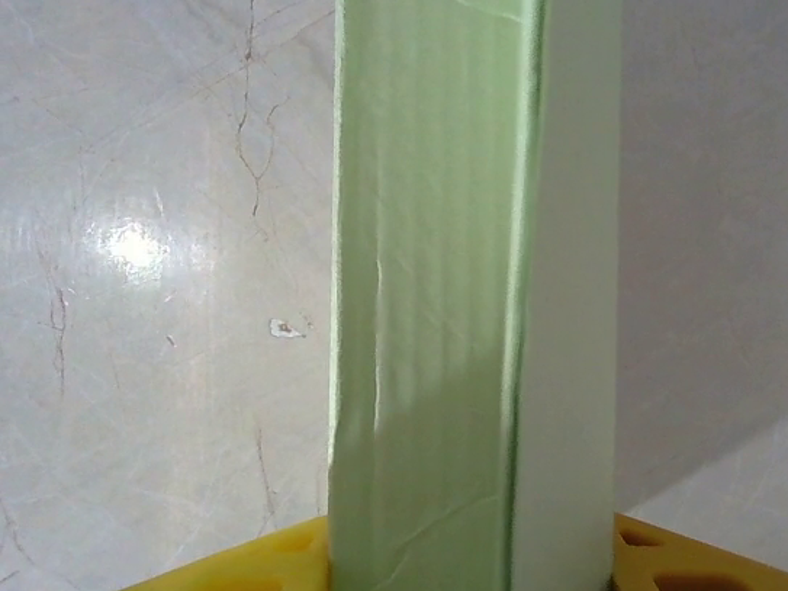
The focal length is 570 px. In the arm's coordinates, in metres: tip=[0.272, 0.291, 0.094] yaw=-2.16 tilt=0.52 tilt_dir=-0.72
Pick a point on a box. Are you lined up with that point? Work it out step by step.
Box: at (465, 272)
Spot straight below the gripper: (466, 548)
Gap right in the image ≈ -0.001 m
Gap up in the image ≈ 0.041 m
Image right, in the arm's axes = (cos(yaw), sin(yaw)) = (cos(-2.16), sin(-2.16)) = (-0.556, -0.831)
Image up, in the arm's axes = (-sin(yaw), cos(yaw)) = (0.831, -0.556)
Move = gap right × image right + gap up × image up = -0.001 × (-0.556, -0.831) + 0.041 × (0.831, -0.556) = (0.035, -0.022) m
Goal = tip + move = (0.272, 0.291) + (0.035, -0.022) = (0.307, 0.269) m
Distance to move = √(0.035² + (-0.022)²) = 0.041 m
Lined up (within 0.02 m)? 0.041 ≥ 0.02, so no
